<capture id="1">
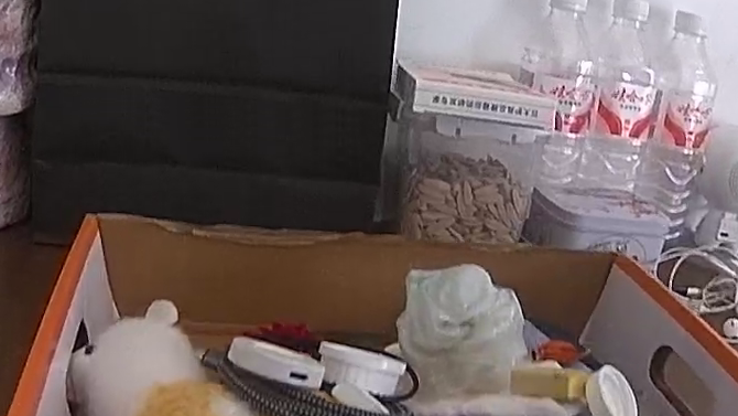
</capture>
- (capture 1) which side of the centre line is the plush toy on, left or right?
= left
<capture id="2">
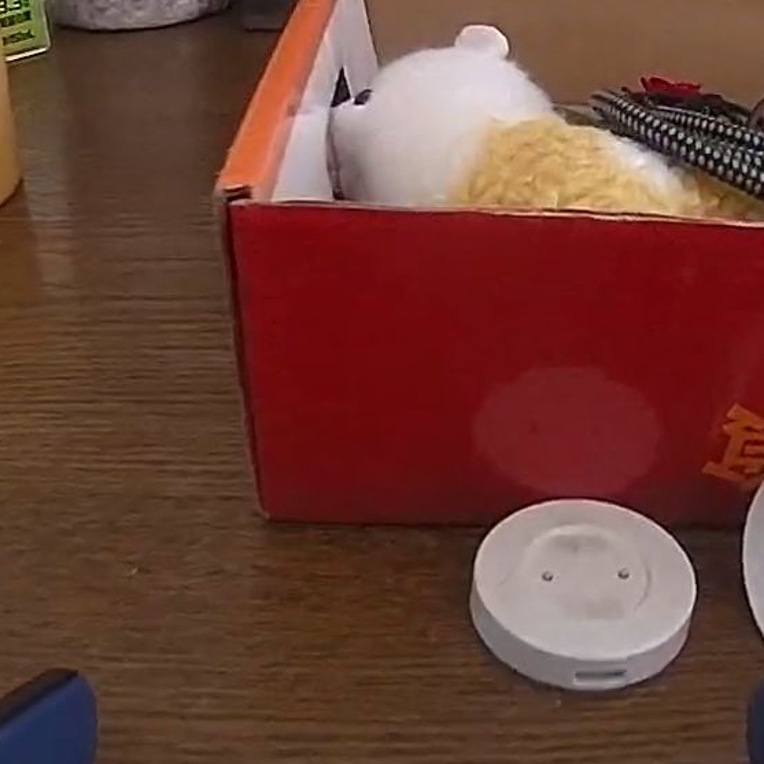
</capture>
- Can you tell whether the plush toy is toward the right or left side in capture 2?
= right
